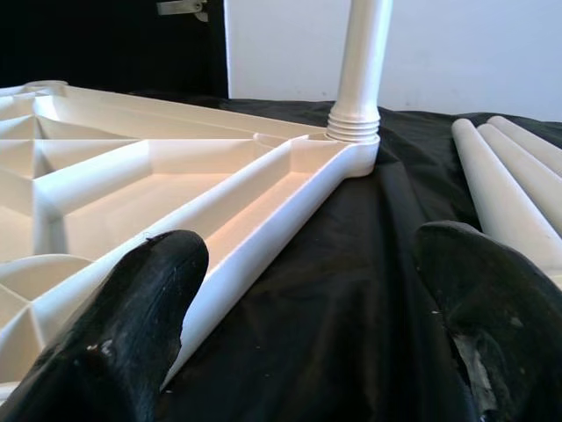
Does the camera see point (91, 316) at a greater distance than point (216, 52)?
no

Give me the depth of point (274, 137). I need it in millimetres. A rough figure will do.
Point (274, 137) sits about 325mm away.

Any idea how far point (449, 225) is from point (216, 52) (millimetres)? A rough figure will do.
I get 744mm.

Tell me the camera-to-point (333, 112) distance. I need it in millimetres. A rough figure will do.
335mm from the camera.

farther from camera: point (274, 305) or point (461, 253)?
Looks like point (274, 305).

